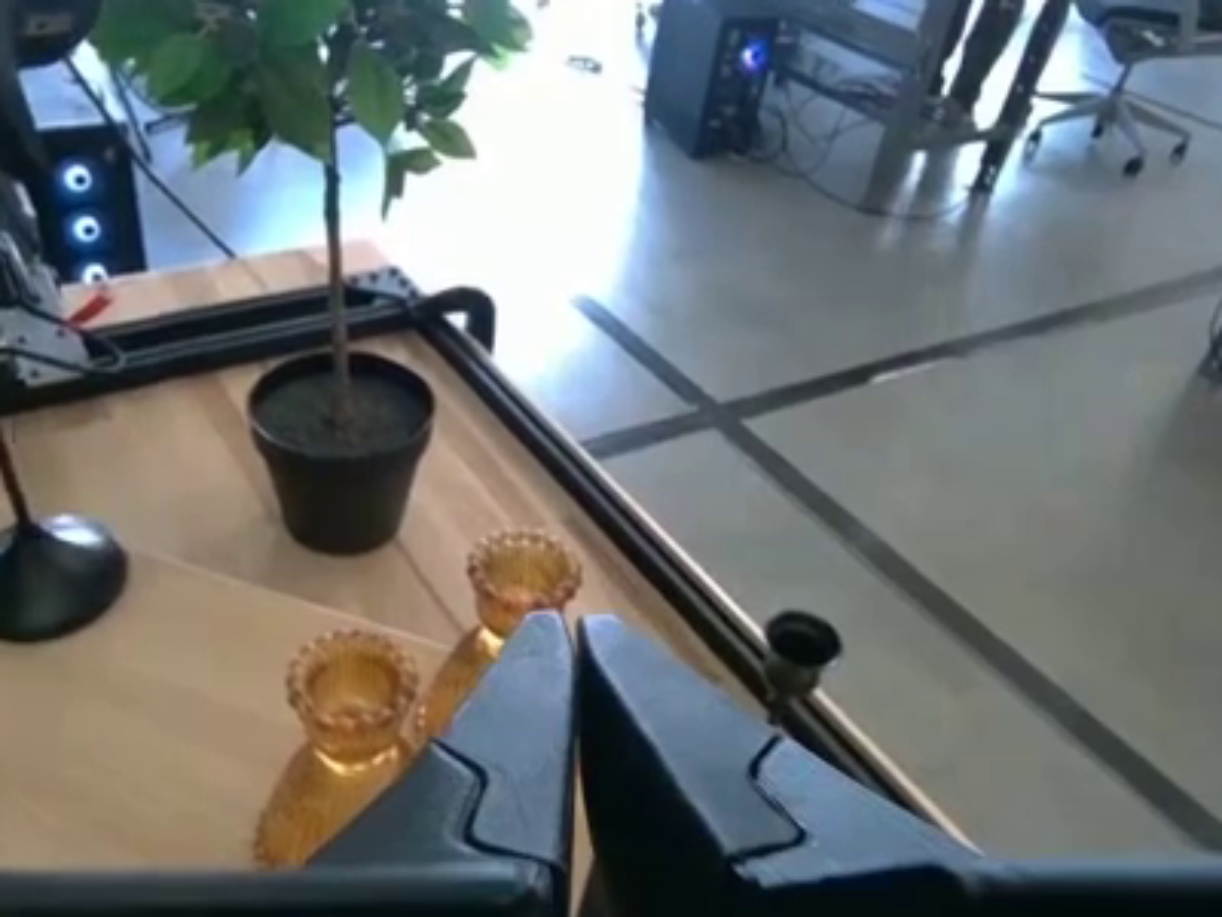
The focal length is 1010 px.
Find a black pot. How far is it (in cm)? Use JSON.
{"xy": [340, 478], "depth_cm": 61.7}
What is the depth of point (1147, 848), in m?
1.567
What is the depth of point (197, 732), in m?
0.384
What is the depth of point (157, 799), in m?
0.360
